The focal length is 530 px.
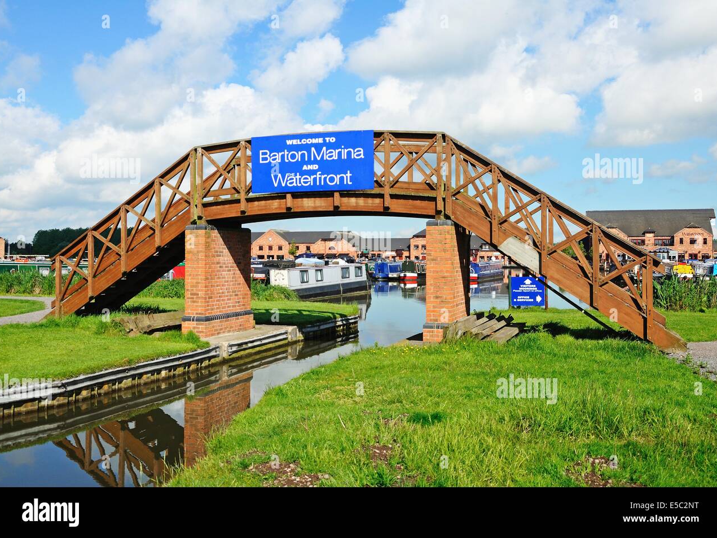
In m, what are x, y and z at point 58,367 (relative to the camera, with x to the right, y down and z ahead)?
(-6.80, 2.22, 12.05)

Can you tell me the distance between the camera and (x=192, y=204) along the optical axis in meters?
17.1

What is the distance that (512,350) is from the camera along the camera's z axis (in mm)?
13197

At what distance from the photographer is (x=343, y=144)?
51.8 feet

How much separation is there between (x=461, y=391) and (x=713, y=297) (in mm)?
20951

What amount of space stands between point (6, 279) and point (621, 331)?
3515cm

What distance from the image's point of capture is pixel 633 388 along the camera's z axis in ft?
30.6

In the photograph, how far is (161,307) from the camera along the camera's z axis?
82.2 feet

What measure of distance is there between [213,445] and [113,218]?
1324 cm

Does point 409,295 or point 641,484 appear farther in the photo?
point 409,295

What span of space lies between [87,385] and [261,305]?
656 inches

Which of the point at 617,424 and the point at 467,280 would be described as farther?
the point at 467,280

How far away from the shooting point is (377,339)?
2247 cm

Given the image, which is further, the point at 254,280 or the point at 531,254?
the point at 254,280

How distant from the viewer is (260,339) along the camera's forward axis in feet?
59.3

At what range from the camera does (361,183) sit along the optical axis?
15601 millimetres

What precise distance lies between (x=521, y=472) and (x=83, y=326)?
15.5 m

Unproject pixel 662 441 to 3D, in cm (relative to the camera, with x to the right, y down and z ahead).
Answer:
(394, 223, 686)

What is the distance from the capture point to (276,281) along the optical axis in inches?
1461

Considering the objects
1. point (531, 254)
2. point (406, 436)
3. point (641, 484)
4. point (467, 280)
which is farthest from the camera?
point (467, 280)

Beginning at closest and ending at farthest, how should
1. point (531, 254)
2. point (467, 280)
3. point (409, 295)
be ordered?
point (531, 254)
point (467, 280)
point (409, 295)

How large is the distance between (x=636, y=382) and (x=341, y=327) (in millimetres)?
15428

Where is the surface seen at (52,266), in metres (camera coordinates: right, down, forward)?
(-12.00, -0.11, 20.86)
